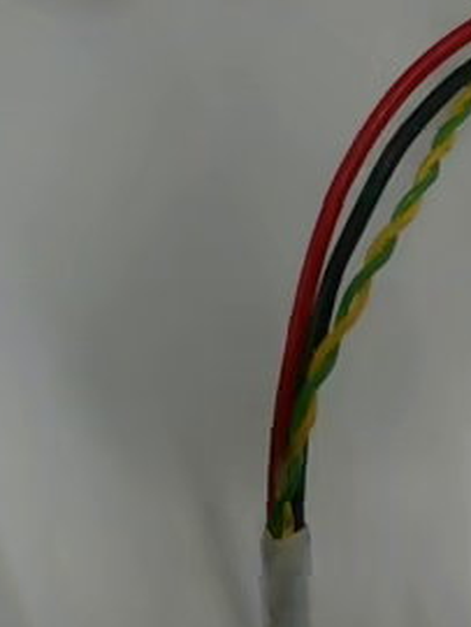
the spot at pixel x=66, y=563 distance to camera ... 138 mm.
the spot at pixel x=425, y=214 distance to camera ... 110 mm.
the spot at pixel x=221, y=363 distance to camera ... 122 mm.
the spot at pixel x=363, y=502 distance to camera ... 127 mm.
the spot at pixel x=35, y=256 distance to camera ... 120 mm.
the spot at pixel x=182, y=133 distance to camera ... 110 mm.
